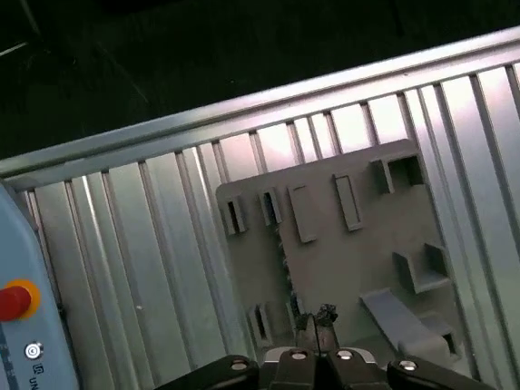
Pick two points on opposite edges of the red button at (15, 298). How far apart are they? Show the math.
True span: about 2.7 cm
Endpoints: (15, 287), (15, 318)
Span in pixels = 318 - 287 = 31 px
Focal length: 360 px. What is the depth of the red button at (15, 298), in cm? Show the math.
Depth = focal length * true span / span in pixels = 360 * 2.7 / 31 = 31.4 cm
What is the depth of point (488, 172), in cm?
37.2
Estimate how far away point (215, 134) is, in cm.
37.2
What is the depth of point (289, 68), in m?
1.190
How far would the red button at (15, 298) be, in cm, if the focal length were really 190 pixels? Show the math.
Depth = focal length * true span / span in pixels = 190 * 2.7 / 31 = 16.5 cm
